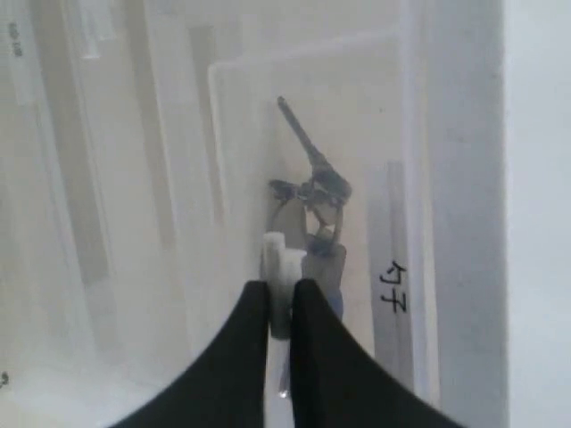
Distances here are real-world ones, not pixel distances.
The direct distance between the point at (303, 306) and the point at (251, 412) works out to 3.9 cm.
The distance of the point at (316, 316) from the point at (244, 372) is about 2.6 cm.
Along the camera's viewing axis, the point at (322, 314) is 9.8 cm out.
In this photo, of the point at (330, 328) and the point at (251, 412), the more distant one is the point at (330, 328).
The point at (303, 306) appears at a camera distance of 10.1 cm.
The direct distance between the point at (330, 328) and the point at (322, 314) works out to 0.6 cm.
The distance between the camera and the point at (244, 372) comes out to 7.4 cm.
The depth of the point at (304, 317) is 9.5 cm.
